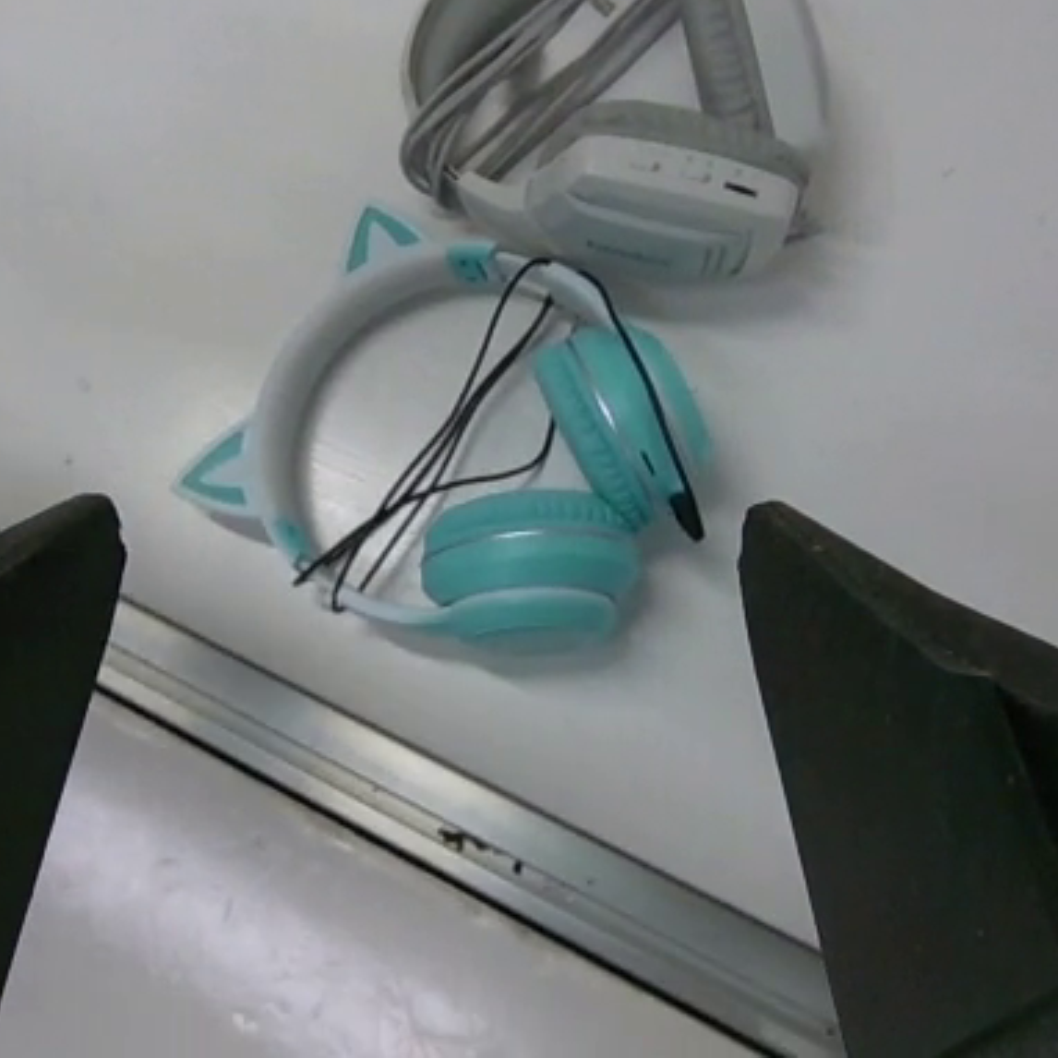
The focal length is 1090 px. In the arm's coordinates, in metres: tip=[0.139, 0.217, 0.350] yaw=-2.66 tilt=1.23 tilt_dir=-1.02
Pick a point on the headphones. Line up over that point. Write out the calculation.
Headphones: pixel (660, 192)
Where the gripper would land: (628, 703)
Gap right in the image ≈ 0.029 m
Gap up in the image ≈ 0.190 m
Image right, in the arm's axes = (cos(yaw), sin(yaw)) = (cos(-2.66), sin(-2.66)) = (-0.886, -0.463)
Image up, in the arm's axes = (-sin(yaw), cos(yaw)) = (0.463, -0.886)
Move = gap right × image right + gap up × image up = 0.029 × (-0.886, -0.463) + 0.190 × (0.463, -0.886) = (0.062, -0.182) m
Target = tip + move = (0.139, 0.217) + (0.062, -0.182) = (0.201, 0.035) m
Distance to move = √(0.062² + (-0.182)²) = 0.192 m
Already lined up (within 0.02 m)? 0.192 ≥ 0.02, so no
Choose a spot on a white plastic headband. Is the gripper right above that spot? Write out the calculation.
White plastic headband: pixel (427, 270)
Where the gripper would land: (628, 703)
Gap right in the image ≈ -0.086 m
Gap up in the image ≈ 0.202 m
Image right, in the arm's axes = (cos(yaw), sin(yaw)) = (cos(-2.66), sin(-2.66)) = (-0.886, -0.463)
Image up, in the arm's axes = (-sin(yaw), cos(yaw)) = (0.463, -0.886)
Move = gap right × image right + gap up × image up = -0.086 × (-0.886, -0.463) + 0.202 × (0.463, -0.886) = (0.170, -0.139) m
Target = tip + move = (0.139, 0.217) + (0.170, -0.139) = (0.309, 0.078) m
Distance to move = √(0.170² + (-0.139)²) = 0.220 m
Lined up (within 0.02 m)? 0.220 ≥ 0.02, so no
